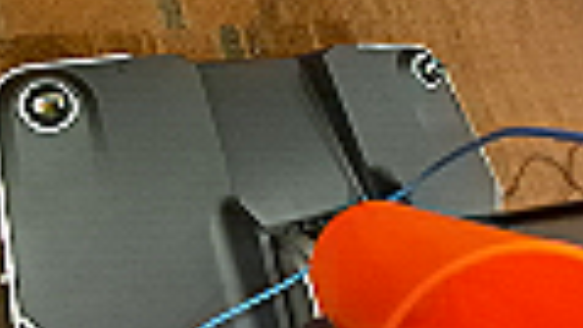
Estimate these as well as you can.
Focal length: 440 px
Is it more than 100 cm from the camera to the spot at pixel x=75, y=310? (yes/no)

No.

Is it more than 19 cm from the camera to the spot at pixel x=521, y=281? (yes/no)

No.

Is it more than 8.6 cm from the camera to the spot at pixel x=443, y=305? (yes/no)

Yes.

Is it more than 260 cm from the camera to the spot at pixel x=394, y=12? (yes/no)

No.

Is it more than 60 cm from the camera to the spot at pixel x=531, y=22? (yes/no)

Yes.

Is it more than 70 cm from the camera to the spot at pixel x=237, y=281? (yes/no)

No.

